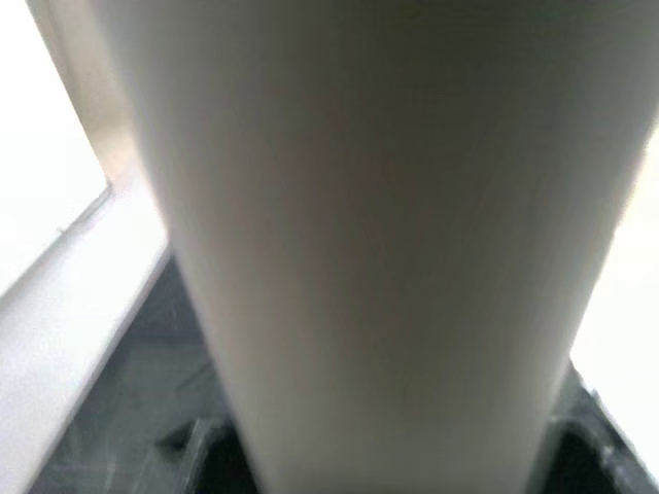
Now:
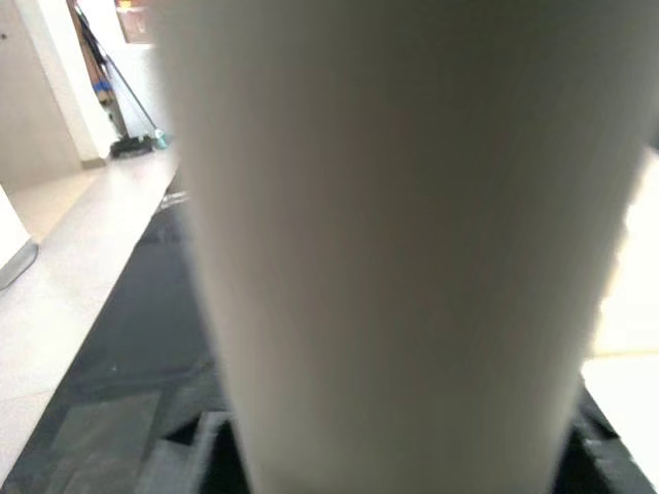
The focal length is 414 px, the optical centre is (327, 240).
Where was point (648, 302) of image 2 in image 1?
out of view
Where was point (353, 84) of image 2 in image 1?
out of view
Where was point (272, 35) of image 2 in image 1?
out of view
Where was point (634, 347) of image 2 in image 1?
out of view
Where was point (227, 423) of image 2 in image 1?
on the gripper
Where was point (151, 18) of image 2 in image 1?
moved
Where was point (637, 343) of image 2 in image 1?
out of view
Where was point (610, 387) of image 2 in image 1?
out of view
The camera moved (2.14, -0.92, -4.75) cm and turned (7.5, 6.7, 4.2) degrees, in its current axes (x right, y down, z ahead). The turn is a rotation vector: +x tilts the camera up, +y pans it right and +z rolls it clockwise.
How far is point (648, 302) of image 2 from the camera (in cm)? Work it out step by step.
In image 1: out of view, so can't triangulate
Depth by eye ≈ 29.4 cm
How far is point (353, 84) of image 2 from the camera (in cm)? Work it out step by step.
In image 1: out of view, so can't triangulate
Depth by eye ≈ 3.6 cm
